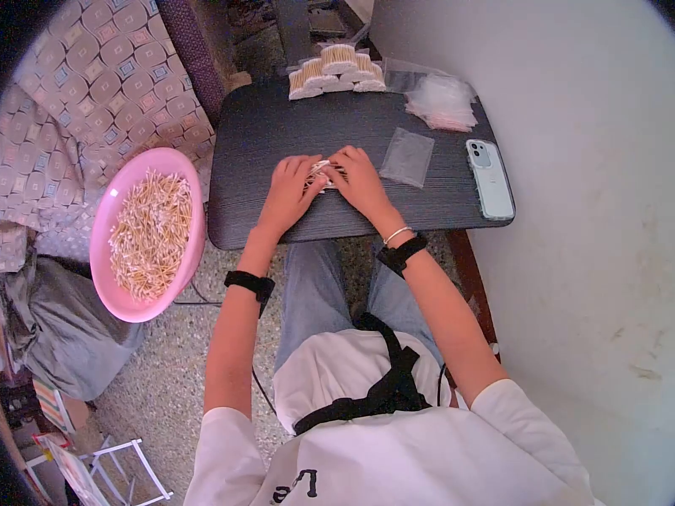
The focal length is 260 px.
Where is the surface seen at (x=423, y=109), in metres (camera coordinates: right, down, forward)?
(0.166, -0.292, 0.443)

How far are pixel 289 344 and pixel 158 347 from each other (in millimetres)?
780

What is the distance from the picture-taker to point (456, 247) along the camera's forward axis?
0.839m

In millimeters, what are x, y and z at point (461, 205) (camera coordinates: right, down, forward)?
(215, -86, 409)

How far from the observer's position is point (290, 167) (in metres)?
0.390

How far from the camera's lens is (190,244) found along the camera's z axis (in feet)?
1.226

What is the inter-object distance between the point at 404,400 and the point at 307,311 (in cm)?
27.0

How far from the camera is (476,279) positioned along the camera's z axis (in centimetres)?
78.1

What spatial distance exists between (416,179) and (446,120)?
0.530ft

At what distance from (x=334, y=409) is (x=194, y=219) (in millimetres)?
377

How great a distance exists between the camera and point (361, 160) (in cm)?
38.5

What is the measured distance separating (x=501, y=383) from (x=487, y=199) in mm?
323

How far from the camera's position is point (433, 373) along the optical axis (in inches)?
15.67

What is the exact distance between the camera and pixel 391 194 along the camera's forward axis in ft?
1.371

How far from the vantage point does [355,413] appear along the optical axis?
1.078ft

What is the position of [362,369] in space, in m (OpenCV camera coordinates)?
(0.038, 0.186, 0.382)

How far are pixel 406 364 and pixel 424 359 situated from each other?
41 mm

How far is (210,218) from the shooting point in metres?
0.479
